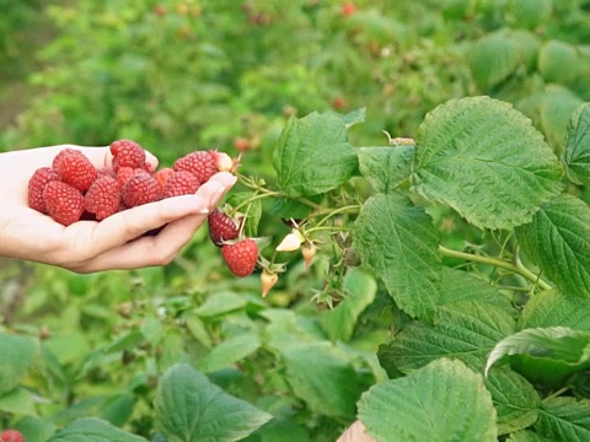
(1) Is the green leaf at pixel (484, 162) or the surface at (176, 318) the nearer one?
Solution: the green leaf at pixel (484, 162)
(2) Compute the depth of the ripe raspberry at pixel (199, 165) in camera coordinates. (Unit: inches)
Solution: 35.2 inches
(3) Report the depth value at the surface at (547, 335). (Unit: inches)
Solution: 30.1 inches
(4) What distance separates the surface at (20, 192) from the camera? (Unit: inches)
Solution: 36.3 inches
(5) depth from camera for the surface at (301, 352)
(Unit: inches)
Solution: 39.5 inches
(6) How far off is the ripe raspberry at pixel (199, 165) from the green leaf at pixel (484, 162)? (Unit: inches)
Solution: 6.4 inches
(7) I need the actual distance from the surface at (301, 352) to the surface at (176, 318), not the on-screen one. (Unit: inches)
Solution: 6.2 inches
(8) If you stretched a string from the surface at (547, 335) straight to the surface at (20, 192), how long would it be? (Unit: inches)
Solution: 12.6 inches
